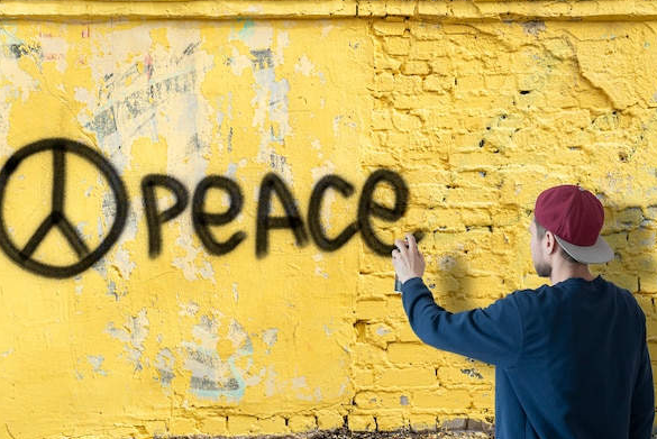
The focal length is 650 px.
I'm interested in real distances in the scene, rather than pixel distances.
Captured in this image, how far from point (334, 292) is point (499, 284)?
86 cm

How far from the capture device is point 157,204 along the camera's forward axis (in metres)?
3.27

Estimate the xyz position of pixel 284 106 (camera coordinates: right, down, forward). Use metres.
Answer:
(-0.22, -0.57, 3.26)

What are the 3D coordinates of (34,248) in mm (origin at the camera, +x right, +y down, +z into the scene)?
(-1466, 146, 3242)

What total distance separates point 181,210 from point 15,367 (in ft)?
3.81

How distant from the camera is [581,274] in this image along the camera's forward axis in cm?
226

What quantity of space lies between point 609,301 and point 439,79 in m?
1.52

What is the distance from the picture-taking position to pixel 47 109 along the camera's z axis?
3187 millimetres

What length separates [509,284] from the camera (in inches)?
135

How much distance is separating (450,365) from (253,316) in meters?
1.07

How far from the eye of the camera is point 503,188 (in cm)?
335

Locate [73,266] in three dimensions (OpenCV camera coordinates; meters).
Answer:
(-1.28, 0.24, 3.27)

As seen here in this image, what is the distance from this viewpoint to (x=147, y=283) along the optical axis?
10.9 ft

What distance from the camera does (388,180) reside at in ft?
10.9

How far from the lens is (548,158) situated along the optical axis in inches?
131

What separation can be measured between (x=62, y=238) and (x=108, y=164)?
0.44 m

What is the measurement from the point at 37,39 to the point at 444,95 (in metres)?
2.02

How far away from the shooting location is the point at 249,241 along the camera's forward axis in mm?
3316
